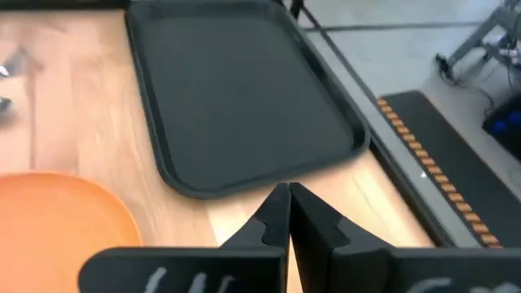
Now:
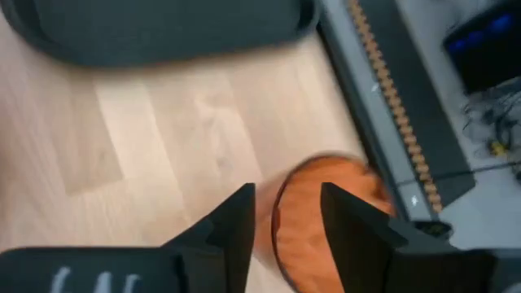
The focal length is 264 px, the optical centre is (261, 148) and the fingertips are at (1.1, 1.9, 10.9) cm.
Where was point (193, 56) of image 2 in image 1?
[275, 180]
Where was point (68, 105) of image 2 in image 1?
[191, 228]
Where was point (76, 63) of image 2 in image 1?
[199, 197]
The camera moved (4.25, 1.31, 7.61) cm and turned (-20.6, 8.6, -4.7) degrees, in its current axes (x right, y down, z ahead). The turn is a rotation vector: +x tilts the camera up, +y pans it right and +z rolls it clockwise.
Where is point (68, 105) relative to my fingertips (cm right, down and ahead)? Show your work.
Same point in image 1: (191, 228)
Lens distortion: small
Without the rotation = (191, 228) rotated by (20.6, -8.6, 4.7) degrees = (147, 125)
Shift in x = 147 - 68 = 79 px
Pixels from centre = 147 - 261 = -114 px
Depth = (focal length * move right - pixels from centre * move ahead) / shift = (264 * 4.25 - (-114) * 7.61) / 79 = (1122 - (-867.54)) / 79 = 1989.54 / 79 = 25.2 cm
Right of the camera ≈ -18.6 cm
Down from the camera ≈ -4.2 cm
Offset = (right, down, depth) - fingertips = (-18.6, -4.2, 25.2) - (1.1, 1.9, 10.9) = (-19.7, -6.1, 14.3) cm
Between the fingers? no
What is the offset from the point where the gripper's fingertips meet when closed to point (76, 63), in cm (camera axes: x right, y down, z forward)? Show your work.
Same point in image 1: (199, 197)
Lens distortion: small
Without the rotation = (199, 197) rotated by (20.6, -8.6, 4.7) degrees = (155, 94)
Shift in x = 155 - 76 = 79 px
Pixels from centre = 155 - 261 = -106 px
Depth = (focal length * move right - pixels from centre * move ahead) / shift = (264 * 4.25 - (-106) * 7.61) / 79 = (1122 - (-806.66)) / 79 = 1928.66 / 79 = 24.4 cm
Right of the camera ≈ -17.3 cm
Down from the camera ≈ -7.9 cm
Offset = (right, down, depth) - fingertips = (-17.3, -7.9, 24.4) - (1.1, 1.9, 10.9) = (-18.4, -9.8, 13.5) cm
Between the fingers? no
